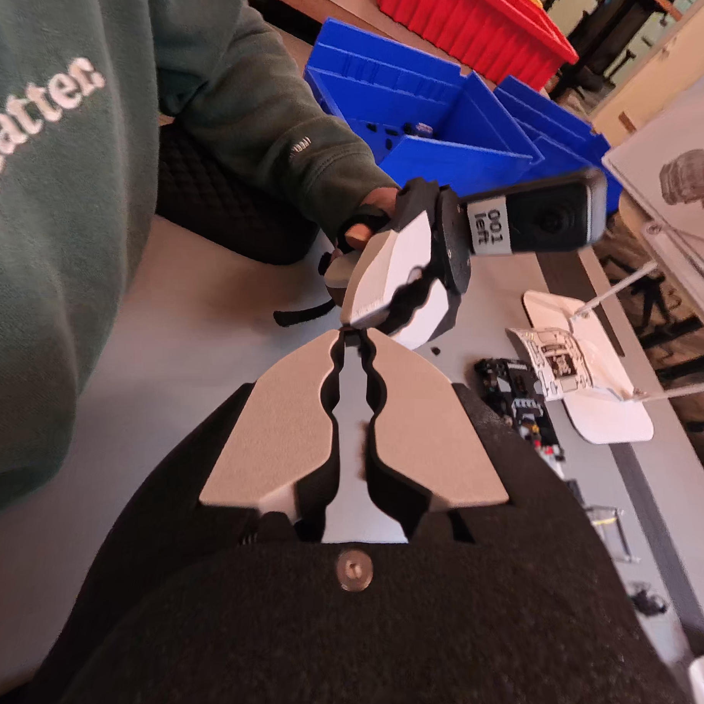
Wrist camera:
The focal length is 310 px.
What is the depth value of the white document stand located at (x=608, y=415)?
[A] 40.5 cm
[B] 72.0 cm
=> [A] 40.5 cm
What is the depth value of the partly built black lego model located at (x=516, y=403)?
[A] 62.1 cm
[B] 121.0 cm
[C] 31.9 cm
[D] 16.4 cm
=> [C] 31.9 cm
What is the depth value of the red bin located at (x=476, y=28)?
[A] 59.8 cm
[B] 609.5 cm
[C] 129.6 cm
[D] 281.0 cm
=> [A] 59.8 cm
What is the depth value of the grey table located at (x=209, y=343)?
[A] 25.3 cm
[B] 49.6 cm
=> [A] 25.3 cm
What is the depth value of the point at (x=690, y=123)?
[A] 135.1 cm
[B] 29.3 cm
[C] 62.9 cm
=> [B] 29.3 cm
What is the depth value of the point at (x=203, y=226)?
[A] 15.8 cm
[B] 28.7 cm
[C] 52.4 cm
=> [B] 28.7 cm
